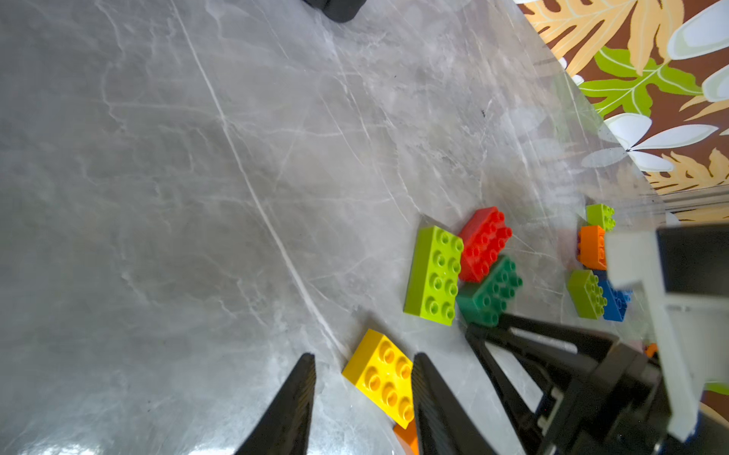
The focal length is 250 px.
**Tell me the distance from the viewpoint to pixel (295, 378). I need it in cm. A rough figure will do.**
Maybe 8 cm.

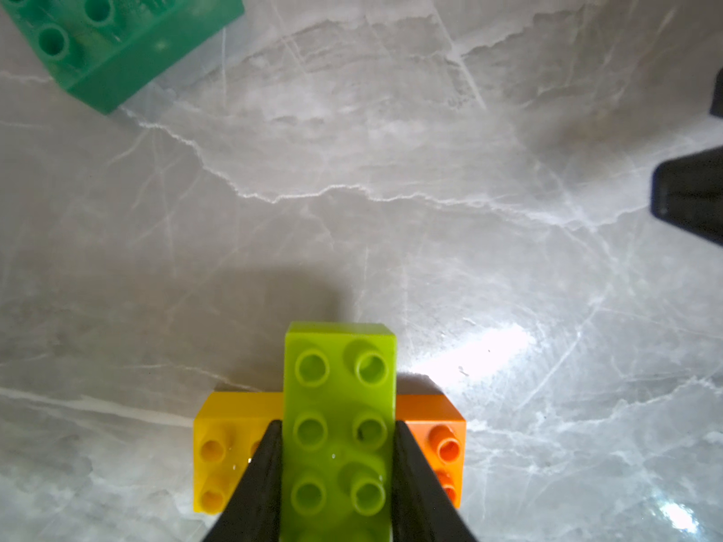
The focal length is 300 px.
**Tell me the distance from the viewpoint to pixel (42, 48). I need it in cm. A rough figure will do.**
Maybe 8 cm.

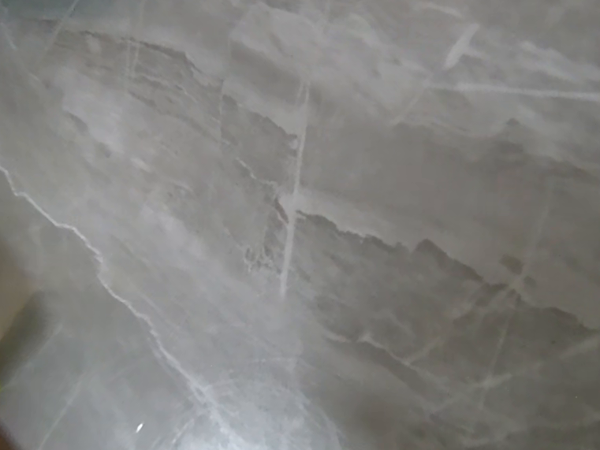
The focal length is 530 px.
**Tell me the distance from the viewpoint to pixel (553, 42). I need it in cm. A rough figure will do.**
Maybe 12 cm.

